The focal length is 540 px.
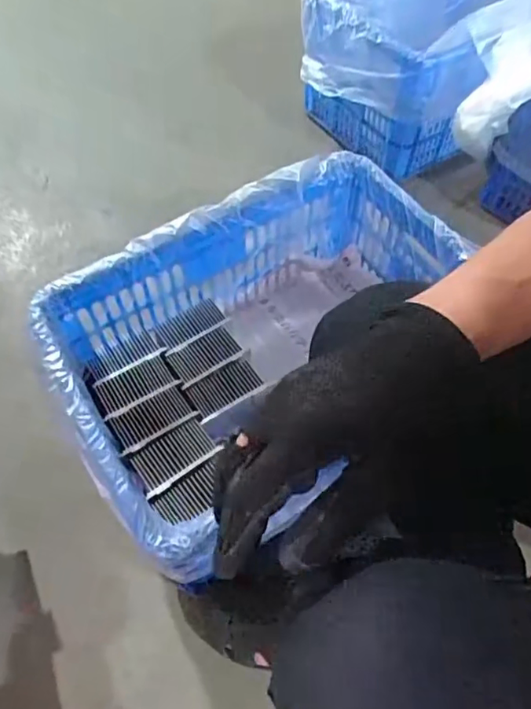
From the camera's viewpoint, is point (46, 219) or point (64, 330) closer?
point (64, 330)

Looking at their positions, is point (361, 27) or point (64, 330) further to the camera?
point (361, 27)

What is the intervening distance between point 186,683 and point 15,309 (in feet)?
2.333

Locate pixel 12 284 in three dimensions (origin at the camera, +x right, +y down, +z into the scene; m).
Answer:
(-0.474, -0.131, 1.019)

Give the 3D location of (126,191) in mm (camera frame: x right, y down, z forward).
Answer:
(-409, -480, 1599)

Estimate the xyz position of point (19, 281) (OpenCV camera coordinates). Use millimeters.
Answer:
(-462, -138, 1017)

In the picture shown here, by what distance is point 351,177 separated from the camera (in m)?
0.737

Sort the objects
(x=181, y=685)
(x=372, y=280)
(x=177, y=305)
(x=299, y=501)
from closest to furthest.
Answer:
(x=299, y=501), (x=181, y=685), (x=177, y=305), (x=372, y=280)

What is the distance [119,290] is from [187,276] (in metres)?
0.097

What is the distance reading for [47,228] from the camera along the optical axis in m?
1.042

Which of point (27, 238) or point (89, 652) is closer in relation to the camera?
point (89, 652)

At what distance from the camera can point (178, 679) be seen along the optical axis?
63.8 cm

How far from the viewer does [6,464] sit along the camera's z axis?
0.804 m

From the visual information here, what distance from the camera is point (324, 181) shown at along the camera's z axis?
2.412ft

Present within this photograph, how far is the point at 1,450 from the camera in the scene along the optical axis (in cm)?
80.9

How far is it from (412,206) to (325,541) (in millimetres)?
540

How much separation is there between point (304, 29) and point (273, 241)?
522mm

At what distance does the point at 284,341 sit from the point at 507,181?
0.542 meters

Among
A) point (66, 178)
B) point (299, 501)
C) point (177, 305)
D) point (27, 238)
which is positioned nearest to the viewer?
point (299, 501)

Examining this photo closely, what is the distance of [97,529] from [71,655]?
0.492 feet

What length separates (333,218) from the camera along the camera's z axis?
795 millimetres

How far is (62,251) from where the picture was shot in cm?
104.6

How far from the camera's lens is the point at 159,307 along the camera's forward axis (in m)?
0.751
